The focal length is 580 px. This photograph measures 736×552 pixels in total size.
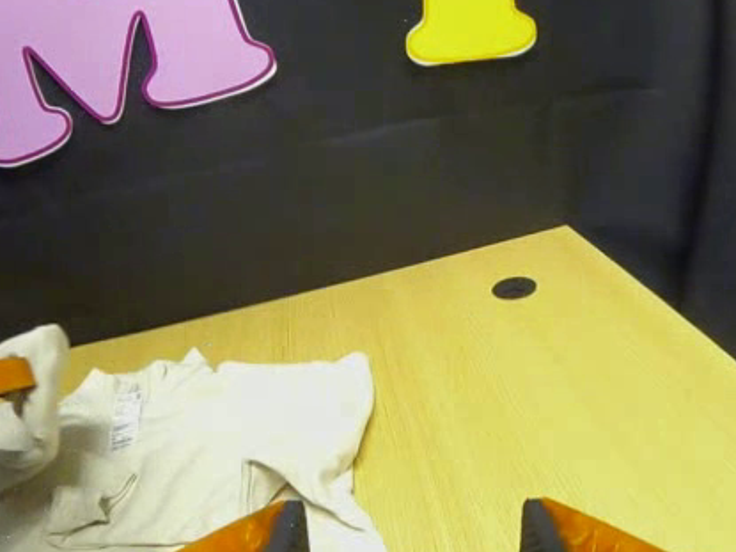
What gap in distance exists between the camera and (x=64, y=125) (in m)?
0.559

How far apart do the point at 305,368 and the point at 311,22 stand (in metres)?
0.425

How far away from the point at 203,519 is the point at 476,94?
59.3 centimetres

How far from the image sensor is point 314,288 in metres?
0.780

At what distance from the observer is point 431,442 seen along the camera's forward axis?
1.504ft

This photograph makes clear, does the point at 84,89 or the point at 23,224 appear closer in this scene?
the point at 84,89

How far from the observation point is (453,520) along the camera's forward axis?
0.372 m

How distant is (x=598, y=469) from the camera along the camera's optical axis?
1.262 feet

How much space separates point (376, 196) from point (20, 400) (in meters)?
0.491

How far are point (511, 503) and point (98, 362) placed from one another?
580 millimetres

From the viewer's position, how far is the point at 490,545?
341 millimetres

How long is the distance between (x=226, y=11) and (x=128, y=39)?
4.38 inches

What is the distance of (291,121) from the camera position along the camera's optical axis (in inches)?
24.82

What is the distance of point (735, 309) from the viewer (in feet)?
2.436

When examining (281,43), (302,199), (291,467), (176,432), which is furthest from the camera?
(302,199)

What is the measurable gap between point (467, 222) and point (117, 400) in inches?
20.21

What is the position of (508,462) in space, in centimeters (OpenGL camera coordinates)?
(10.8, -16.6, -41.5)

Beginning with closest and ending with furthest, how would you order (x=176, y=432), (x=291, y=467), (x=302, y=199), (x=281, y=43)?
1. (x=291, y=467)
2. (x=176, y=432)
3. (x=281, y=43)
4. (x=302, y=199)

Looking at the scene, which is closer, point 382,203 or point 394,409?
point 394,409

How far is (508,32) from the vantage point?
61.3 centimetres

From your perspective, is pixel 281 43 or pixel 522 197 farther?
pixel 522 197

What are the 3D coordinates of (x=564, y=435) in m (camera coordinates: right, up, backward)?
(0.159, -0.148, -0.429)

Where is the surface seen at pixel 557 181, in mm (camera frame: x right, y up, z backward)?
(264, 148, -753)
